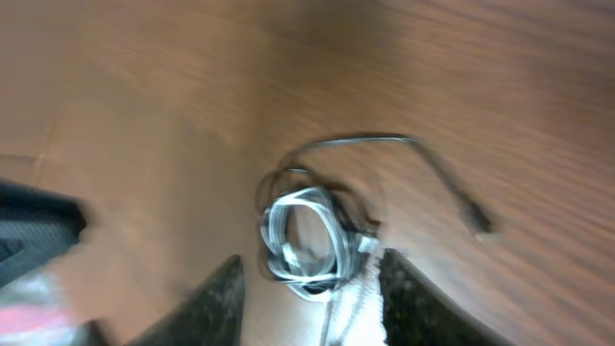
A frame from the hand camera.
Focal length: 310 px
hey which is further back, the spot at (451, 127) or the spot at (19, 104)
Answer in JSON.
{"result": "spot at (19, 104)"}

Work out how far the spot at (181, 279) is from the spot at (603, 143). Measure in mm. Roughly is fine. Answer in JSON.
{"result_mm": 448}

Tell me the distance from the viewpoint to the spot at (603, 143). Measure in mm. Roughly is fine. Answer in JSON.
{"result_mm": 205}

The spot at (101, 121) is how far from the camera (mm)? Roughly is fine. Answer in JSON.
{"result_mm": 563}

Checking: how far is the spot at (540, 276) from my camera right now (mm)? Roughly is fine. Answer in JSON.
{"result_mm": 216}

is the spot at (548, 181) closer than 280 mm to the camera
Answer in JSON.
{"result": true}

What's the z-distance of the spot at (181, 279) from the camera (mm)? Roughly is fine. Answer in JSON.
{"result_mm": 413}

